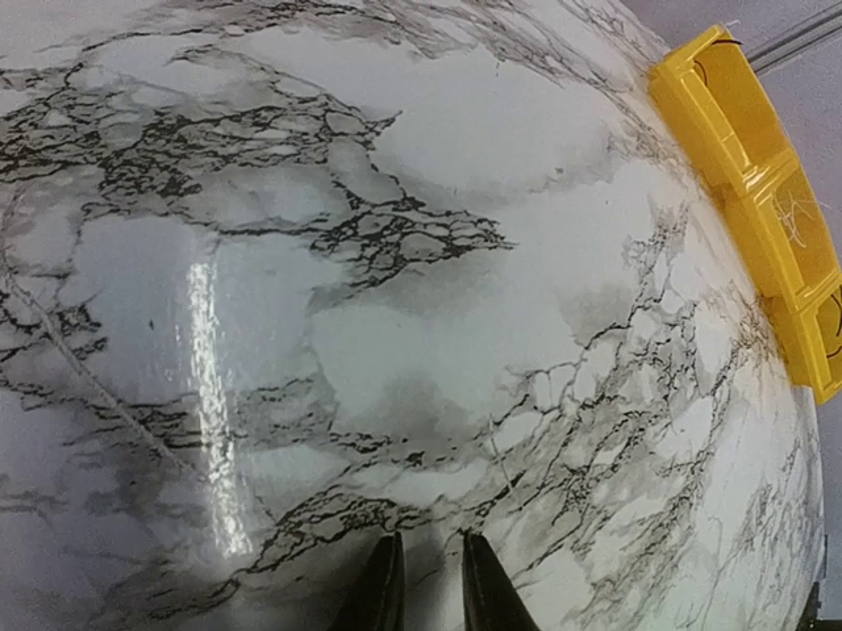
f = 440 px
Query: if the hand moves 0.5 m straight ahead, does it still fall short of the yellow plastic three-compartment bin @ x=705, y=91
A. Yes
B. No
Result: B
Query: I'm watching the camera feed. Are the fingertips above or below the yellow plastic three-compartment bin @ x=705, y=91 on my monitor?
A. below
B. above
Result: A
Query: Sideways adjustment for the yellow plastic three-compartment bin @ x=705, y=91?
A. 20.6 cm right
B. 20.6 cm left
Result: A
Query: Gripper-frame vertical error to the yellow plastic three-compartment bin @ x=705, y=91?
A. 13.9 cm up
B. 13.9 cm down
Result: A
